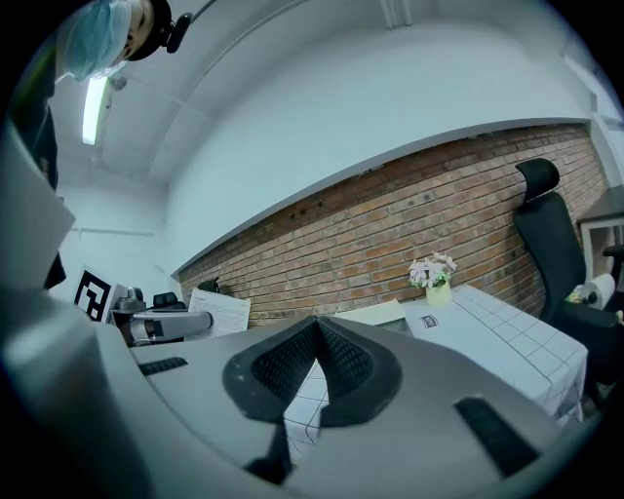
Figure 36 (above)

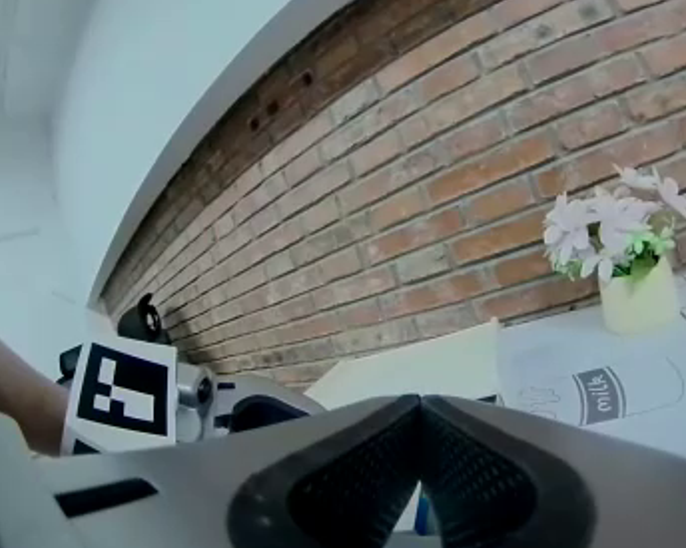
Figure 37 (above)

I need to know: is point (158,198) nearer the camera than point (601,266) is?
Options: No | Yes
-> No
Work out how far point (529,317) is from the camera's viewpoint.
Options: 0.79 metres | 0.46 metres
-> 0.46 metres
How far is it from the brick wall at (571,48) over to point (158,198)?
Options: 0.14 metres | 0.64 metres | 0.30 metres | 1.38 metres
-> 1.38 metres
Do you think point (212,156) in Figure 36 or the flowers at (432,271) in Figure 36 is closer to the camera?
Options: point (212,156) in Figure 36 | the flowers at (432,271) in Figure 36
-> the flowers at (432,271) in Figure 36
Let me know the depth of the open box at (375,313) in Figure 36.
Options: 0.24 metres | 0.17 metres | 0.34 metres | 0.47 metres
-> 0.47 metres
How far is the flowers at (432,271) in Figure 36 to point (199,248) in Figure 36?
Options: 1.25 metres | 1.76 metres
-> 1.76 metres
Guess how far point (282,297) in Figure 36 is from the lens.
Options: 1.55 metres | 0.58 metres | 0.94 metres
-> 0.94 metres
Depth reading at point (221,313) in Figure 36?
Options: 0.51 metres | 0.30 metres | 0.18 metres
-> 0.18 metres
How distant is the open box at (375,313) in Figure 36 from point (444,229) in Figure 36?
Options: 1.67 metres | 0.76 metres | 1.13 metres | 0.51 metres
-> 0.51 metres
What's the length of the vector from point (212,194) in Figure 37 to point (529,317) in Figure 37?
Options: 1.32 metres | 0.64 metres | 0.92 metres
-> 0.92 metres
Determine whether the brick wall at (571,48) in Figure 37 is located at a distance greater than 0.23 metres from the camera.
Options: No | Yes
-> Yes
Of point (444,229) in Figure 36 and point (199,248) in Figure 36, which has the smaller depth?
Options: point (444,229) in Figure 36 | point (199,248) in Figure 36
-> point (444,229) in Figure 36
